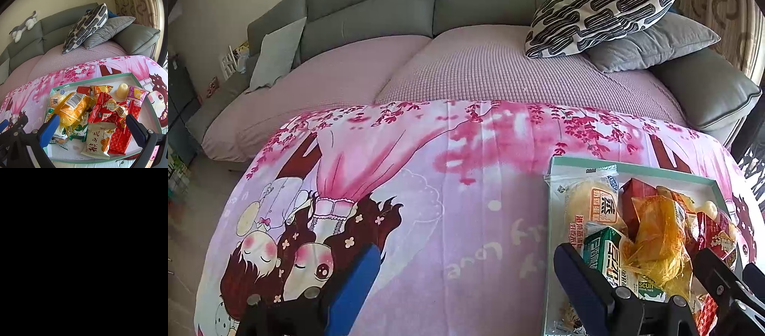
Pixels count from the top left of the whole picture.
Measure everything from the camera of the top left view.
Operator: Tell me: the surface at 141,76 or the surface at 95,126, which is nearer the camera?
Robot: surface at 95,126
Operator: Along the camera's viewing axis, how much farther is the surface at 145,58 than the surface at 74,135 (cm)? No need to be exact. Number only.
Robot: 17
Operator: Tell me the distance from the camera to the surface at 62,102. I need it in cm. No need to be exact. Number only.
Robot: 15
Operator: How far into the scene is the surface at 84,91, counting from the camera (cm)? No need to be exact. Number only.
Robot: 23
Operator: More than 15 cm between the camera and the surface at 34,90? Reply YES or NO.
Robot: YES
Operator: Can you measure the surface at 141,76 to the surface at 62,102 (cm)? No need to be exact. Number only.
Robot: 29
